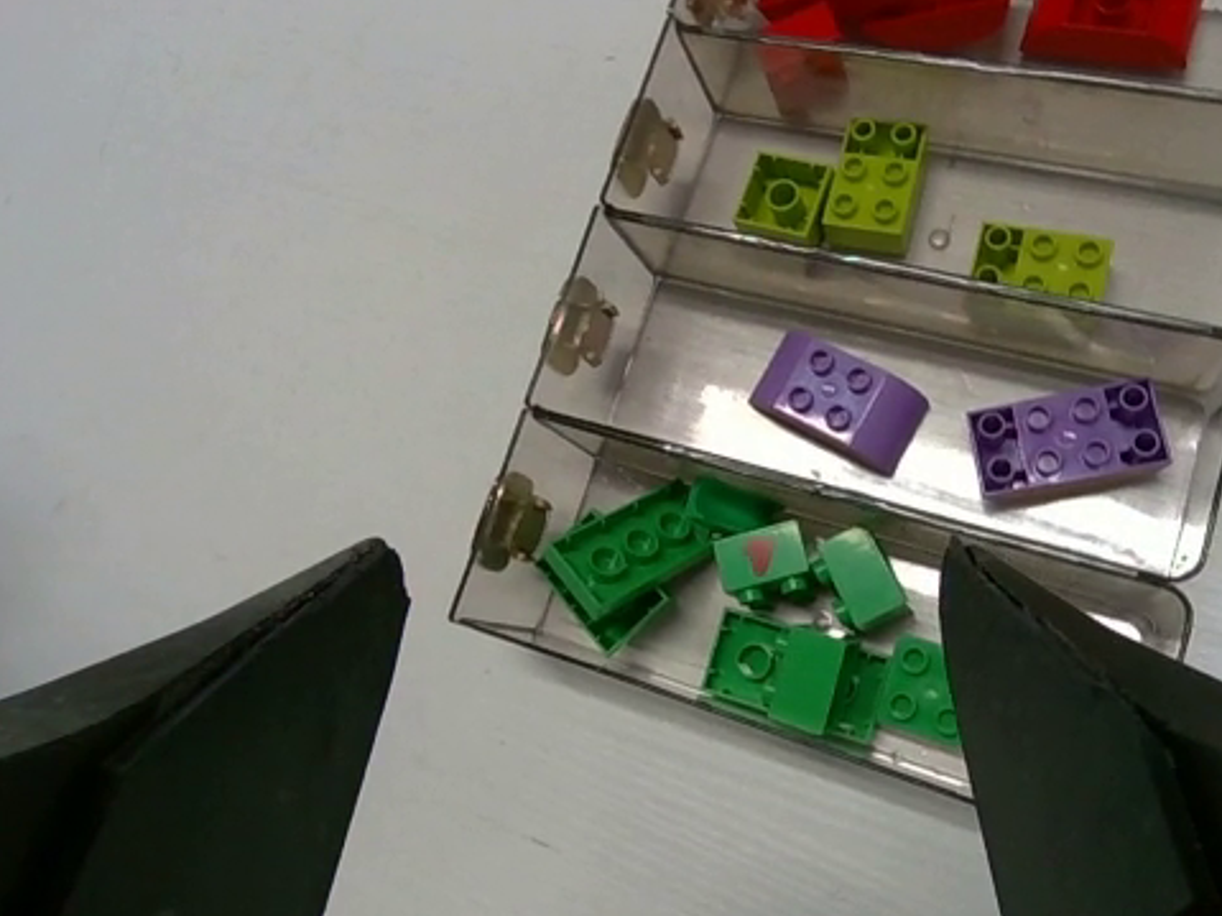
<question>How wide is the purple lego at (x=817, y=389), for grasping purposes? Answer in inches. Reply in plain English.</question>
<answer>I'd estimate 1.3 inches.</answer>
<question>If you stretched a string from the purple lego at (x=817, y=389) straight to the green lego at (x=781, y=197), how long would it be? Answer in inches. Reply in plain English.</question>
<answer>3.3 inches</answer>
